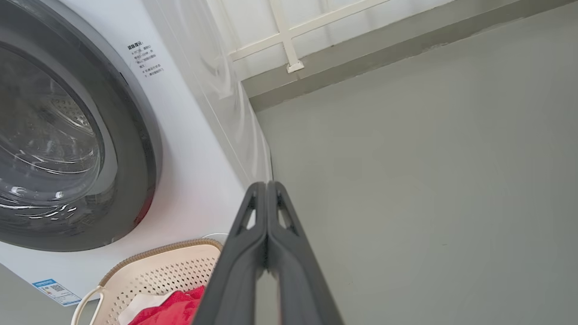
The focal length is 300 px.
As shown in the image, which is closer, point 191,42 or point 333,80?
point 191,42

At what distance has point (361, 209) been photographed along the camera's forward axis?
2.254ft

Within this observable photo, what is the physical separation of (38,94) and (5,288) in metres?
0.90

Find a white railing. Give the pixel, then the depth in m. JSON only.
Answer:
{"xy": [357, 4], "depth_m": 1.236}

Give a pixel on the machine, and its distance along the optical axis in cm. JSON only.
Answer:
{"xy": [197, 125], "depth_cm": 43.5}

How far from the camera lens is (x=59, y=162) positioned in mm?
495

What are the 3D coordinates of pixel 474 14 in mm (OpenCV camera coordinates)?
(696, -562, 1172)

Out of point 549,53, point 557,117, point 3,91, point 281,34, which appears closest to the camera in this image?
point 3,91

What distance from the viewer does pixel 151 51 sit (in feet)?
1.22

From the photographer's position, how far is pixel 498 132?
74.8cm

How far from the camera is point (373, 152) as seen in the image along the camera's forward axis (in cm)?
83.5

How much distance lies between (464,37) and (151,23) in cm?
123.2

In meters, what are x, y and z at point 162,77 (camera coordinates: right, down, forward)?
(-0.176, -0.118, 0.390)

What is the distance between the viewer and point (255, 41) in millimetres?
1287

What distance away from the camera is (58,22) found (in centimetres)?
30.9

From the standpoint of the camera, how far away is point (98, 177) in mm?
461

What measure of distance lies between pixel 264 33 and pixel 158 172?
1084 millimetres

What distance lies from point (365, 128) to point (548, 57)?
22.60 inches

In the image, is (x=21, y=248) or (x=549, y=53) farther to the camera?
(x=549, y=53)
